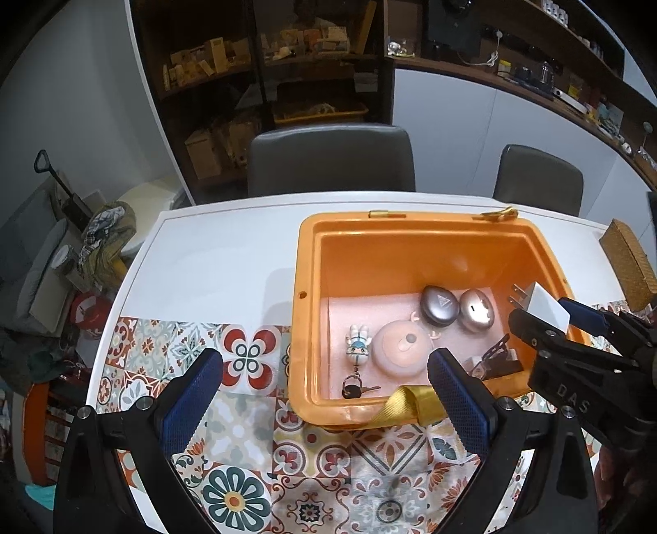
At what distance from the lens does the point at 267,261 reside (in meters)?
0.414

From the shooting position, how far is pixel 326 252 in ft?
0.888

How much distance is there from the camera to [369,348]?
0.305 metres

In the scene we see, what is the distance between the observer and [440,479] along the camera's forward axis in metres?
0.206

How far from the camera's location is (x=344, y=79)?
91.3cm

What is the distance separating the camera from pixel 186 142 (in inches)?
33.39

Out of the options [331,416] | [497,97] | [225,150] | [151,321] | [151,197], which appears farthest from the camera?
[151,197]

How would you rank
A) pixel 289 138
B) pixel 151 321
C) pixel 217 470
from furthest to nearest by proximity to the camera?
1. pixel 289 138
2. pixel 151 321
3. pixel 217 470

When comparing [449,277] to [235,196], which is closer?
[449,277]

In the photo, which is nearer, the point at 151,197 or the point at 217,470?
the point at 217,470

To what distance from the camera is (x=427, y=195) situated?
1.629 feet

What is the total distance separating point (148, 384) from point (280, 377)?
21.5cm

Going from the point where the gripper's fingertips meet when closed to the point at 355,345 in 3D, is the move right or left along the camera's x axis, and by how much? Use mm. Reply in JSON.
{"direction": "right", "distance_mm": 35}

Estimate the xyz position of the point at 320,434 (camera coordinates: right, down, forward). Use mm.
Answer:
(-6, 182, 257)

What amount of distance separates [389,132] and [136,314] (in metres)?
0.629

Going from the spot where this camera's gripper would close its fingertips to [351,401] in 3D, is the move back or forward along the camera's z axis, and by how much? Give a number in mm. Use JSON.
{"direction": "forward", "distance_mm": 22}

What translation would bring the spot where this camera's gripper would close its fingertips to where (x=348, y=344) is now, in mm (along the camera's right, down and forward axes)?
(28, 43, 164)

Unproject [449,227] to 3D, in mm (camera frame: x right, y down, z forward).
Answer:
(134, -56, 247)

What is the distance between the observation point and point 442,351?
0.103 m

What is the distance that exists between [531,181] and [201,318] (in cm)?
78.7

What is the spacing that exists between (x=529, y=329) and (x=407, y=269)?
0.183m

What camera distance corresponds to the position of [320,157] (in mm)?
510

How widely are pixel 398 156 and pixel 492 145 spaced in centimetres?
59.4

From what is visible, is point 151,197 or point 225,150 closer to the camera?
point 225,150

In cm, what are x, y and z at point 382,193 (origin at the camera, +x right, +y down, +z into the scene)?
(12.1, -18.2, 50.3)

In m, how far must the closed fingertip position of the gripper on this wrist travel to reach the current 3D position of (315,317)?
0.068

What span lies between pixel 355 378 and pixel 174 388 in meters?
0.241
